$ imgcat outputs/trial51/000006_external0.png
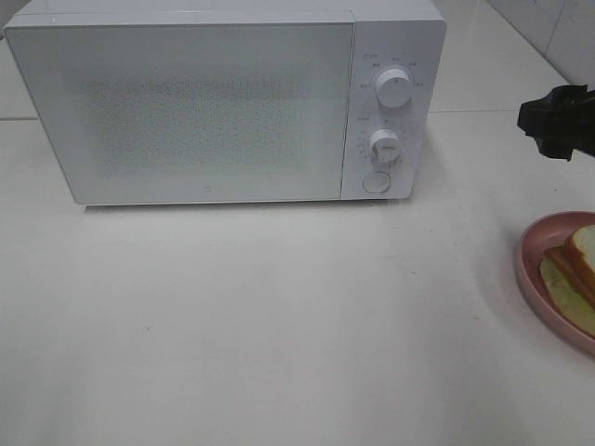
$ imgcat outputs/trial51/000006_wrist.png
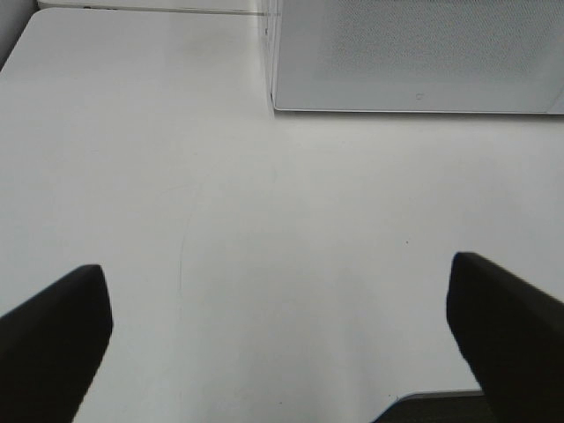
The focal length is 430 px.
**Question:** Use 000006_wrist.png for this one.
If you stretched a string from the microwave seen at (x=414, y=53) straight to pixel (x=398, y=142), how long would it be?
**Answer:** about 10.3 cm

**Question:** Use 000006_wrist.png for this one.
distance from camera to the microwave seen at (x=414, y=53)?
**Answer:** about 48.5 cm

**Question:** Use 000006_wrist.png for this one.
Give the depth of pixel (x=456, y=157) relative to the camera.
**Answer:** about 51.6 cm

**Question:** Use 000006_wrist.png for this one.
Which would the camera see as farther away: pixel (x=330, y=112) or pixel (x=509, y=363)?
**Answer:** pixel (x=330, y=112)

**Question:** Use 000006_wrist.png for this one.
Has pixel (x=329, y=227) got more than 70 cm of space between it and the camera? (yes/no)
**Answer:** no

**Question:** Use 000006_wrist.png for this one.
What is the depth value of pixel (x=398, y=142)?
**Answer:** about 52.8 cm

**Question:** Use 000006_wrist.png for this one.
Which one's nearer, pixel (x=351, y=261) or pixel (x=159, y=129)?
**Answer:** pixel (x=351, y=261)

